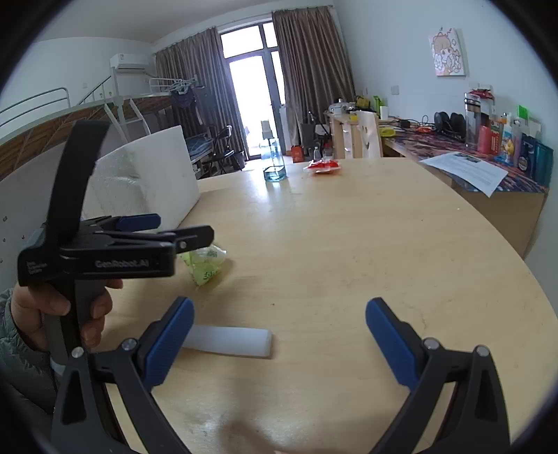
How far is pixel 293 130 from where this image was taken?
323.0 cm

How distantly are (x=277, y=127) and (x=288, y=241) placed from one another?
3653mm

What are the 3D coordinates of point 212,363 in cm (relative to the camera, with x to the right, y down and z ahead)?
(-5.0, 9.4, 13.5)

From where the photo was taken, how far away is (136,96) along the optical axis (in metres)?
1.47

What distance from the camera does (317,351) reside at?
134 millimetres

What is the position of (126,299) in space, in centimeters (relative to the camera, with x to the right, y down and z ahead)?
(-18.5, 7.4, 20.3)

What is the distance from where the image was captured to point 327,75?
8.535ft

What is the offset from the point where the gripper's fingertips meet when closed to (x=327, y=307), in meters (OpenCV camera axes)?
(0.038, 0.020, 0.034)

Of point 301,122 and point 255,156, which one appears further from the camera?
point 255,156

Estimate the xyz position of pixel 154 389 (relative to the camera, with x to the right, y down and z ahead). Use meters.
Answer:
(-0.098, 0.118, 0.114)

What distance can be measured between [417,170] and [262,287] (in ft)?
1.36

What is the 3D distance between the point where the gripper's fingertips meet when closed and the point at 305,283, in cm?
6.4

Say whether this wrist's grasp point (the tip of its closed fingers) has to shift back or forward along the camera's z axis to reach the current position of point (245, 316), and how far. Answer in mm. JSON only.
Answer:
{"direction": "forward", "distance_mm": 40}

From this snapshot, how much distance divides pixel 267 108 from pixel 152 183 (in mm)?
3641

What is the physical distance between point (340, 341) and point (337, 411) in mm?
53

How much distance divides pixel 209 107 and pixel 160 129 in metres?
1.05

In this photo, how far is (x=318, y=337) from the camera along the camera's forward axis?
5.62 inches

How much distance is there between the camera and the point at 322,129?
8.621ft

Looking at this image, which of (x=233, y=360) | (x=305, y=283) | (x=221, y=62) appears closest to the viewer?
(x=233, y=360)

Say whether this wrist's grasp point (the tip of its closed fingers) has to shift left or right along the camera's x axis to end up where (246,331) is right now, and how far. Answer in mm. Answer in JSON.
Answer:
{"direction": "left", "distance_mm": 25}

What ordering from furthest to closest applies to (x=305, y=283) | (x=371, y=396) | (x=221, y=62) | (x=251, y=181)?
1. (x=221, y=62)
2. (x=251, y=181)
3. (x=305, y=283)
4. (x=371, y=396)

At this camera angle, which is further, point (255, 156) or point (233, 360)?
point (255, 156)

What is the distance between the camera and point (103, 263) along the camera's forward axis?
9.2 cm

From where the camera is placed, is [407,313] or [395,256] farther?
[395,256]

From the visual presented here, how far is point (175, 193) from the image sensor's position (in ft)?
1.07

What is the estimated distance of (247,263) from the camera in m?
0.23

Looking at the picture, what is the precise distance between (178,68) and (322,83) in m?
2.56
